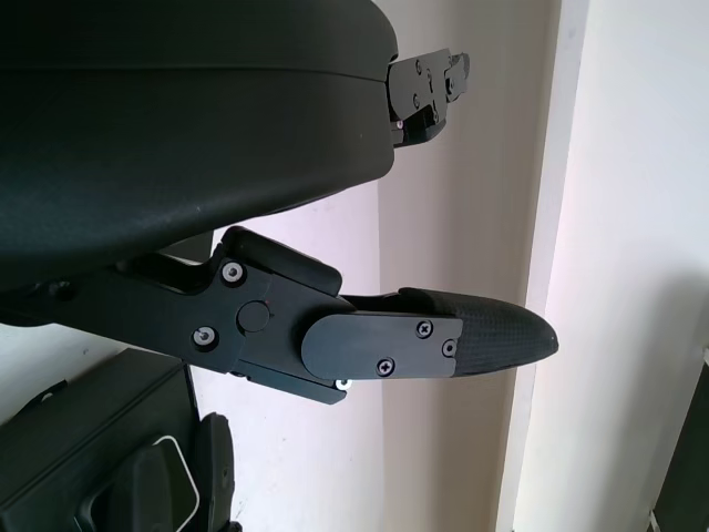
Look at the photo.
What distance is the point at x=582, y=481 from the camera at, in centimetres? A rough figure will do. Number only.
62
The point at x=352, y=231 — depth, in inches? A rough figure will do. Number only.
18
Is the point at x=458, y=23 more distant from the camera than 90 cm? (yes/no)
no
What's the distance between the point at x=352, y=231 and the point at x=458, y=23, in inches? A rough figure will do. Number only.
9
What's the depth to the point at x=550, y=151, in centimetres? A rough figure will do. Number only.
41
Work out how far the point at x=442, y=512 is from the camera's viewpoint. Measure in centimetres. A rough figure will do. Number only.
72
